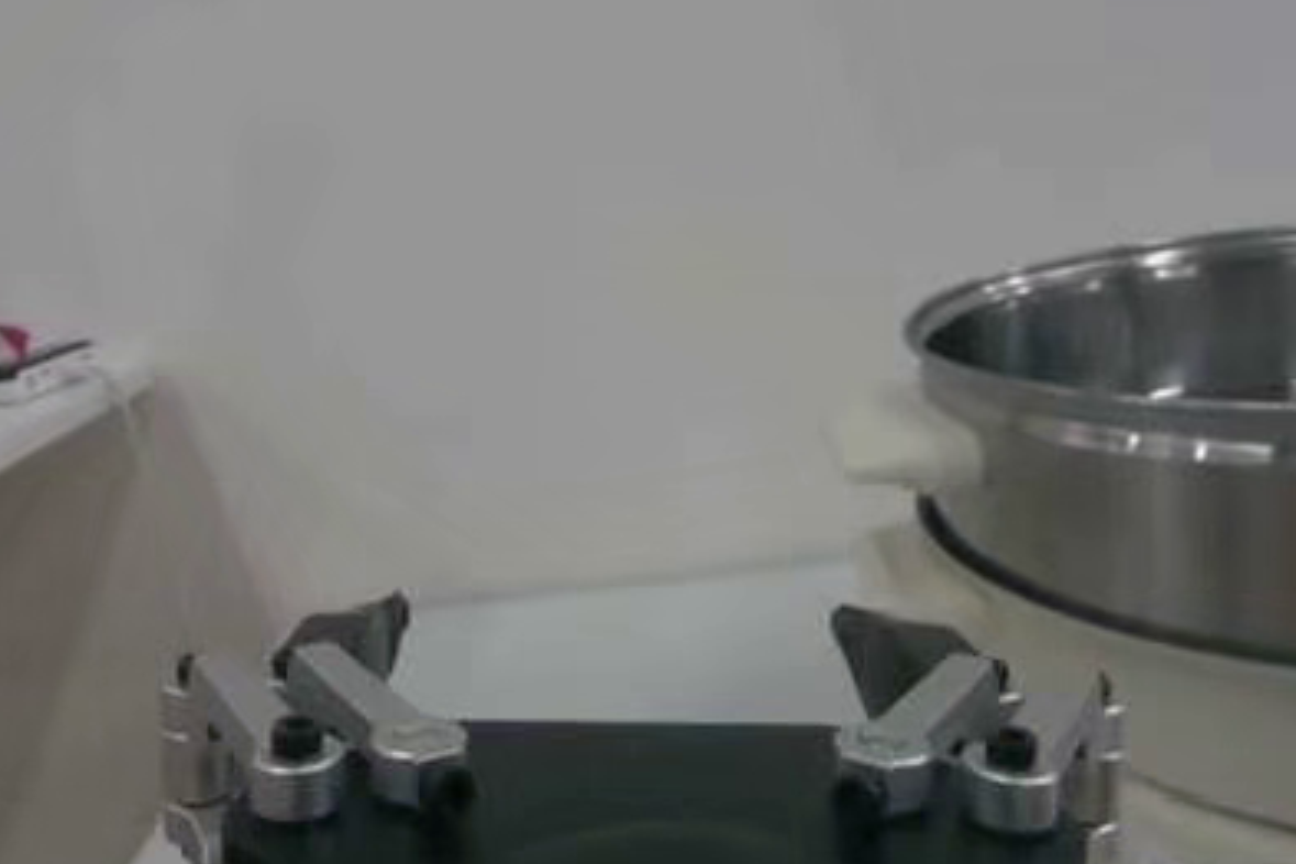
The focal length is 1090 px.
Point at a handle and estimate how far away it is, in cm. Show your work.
Location: (895, 440)
Endpoints: (829, 438), (974, 438)
Size in the image = 974 - 829 = 145 px
Real size ≈ 5.2 cm
Depth = focal length · real size / size in the image = 1090 · 5.2 / 145 = 39.1 cm
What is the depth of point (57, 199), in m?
0.751
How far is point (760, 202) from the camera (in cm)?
70.0
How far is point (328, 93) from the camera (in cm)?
71.4
